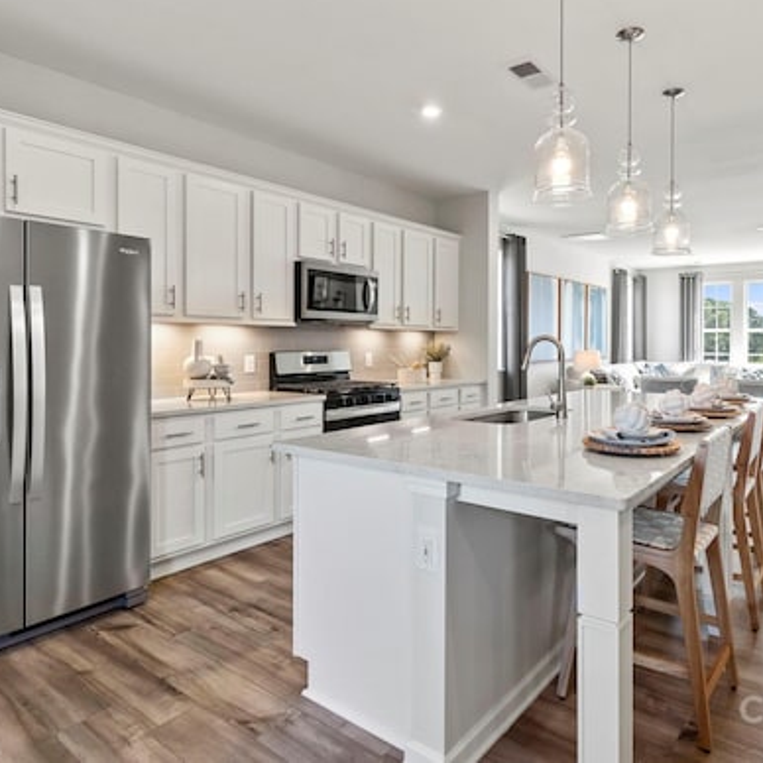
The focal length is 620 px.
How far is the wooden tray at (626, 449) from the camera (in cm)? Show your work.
Edges: (583, 445), (679, 449)
True size ≈ 30.2 cm
Size in the image = sqrt((679 - 583)^2 + (449 - 445)^2) = 96 px
Distance = focal length * true size / size in the image = 620 * 30.2 / 96 = 195.0 cm
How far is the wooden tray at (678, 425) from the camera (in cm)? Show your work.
Edges: (651, 424), (711, 424)
True size ≈ 23.7 cm
Size in the image = 711 - 651 = 60 px
Distance = focal length * true size / size in the image = 620 * 23.7 / 60 = 244.9 cm
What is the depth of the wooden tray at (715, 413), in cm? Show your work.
Edges: (690, 410), (739, 409)
True size ≈ 23.0 cm
Size in the image = sqrt((739 - 690)^2 + (410 - 409)^2) = 49 px
Distance = focal length * true size / size in the image = 620 * 23.0 / 49 = 291.0 cm
